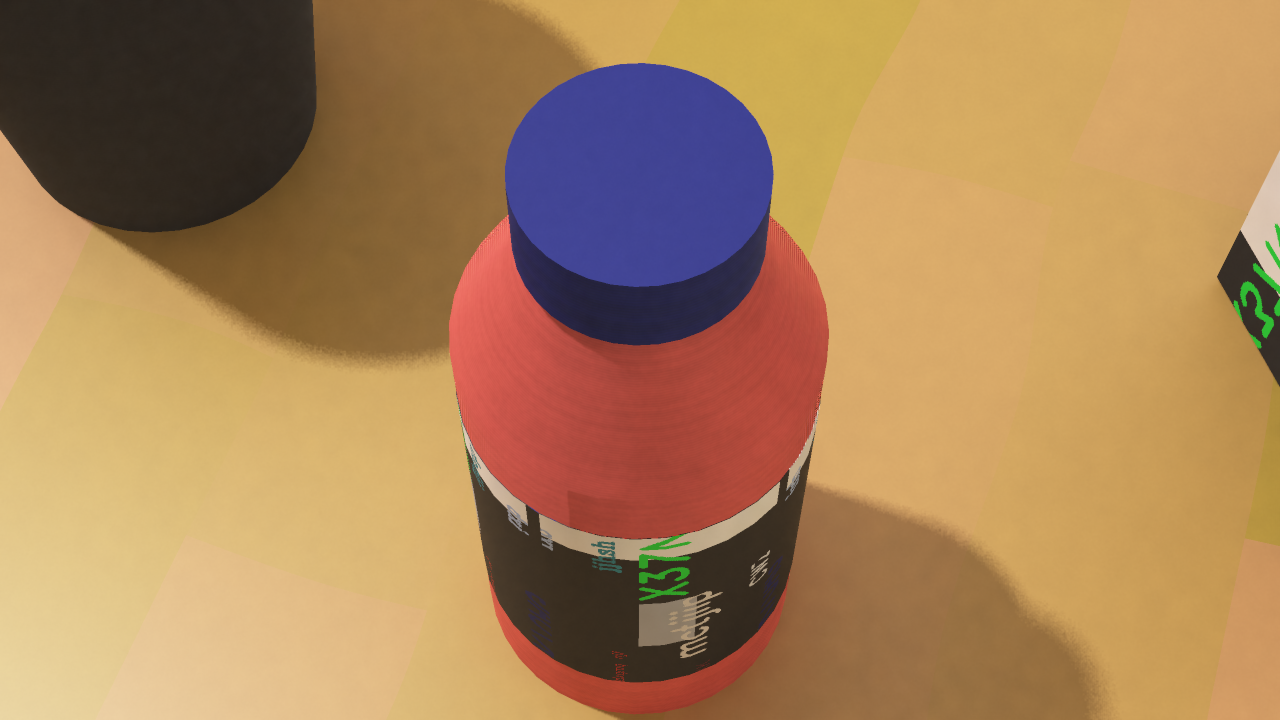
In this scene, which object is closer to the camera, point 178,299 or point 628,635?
point 628,635

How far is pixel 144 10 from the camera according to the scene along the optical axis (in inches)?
11.45

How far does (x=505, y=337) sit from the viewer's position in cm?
23.7

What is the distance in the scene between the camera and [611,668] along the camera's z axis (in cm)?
29.3

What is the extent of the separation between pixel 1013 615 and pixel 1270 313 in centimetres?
6.9

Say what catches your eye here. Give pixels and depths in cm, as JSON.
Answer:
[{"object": "bottle", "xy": [638, 390], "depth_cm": 23.0}]

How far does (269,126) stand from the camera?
34.1 cm

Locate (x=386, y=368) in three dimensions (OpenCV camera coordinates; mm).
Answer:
(-44, 1, 340)

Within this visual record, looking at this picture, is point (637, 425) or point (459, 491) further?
point (459, 491)

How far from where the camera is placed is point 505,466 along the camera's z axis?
0.247 meters

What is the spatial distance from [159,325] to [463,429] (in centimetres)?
10.5

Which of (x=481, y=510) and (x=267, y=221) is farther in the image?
(x=267, y=221)

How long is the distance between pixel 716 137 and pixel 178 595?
0.468ft

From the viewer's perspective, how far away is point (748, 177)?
220mm

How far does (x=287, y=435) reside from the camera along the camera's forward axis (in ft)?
1.095

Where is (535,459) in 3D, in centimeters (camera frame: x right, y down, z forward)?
(-1.3, 1.2, 24.1)

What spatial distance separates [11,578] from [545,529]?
0.112m

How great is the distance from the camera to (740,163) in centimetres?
22.1
